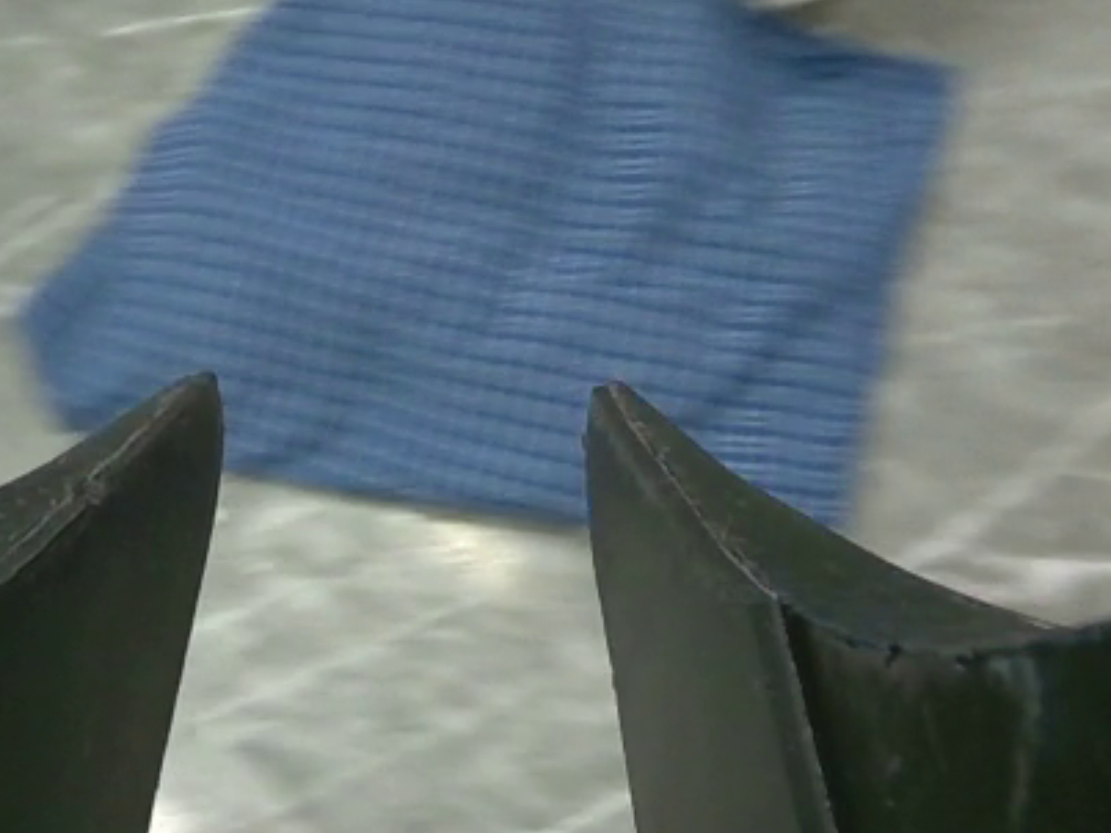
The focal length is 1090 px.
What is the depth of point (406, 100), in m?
0.390
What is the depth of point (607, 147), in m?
0.382
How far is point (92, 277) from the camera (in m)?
0.409
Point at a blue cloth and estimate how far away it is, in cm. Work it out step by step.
Location: (500, 172)
Edge pixels: (145, 156), (887, 297)
Size in the image = √((887 − 145)² + (297 − 156)²) = 755 px
Actual size ≈ 28.1 cm
Depth = focal length × actual size / size in the image = 1090 × 28.1 / 755 = 40.6 cm
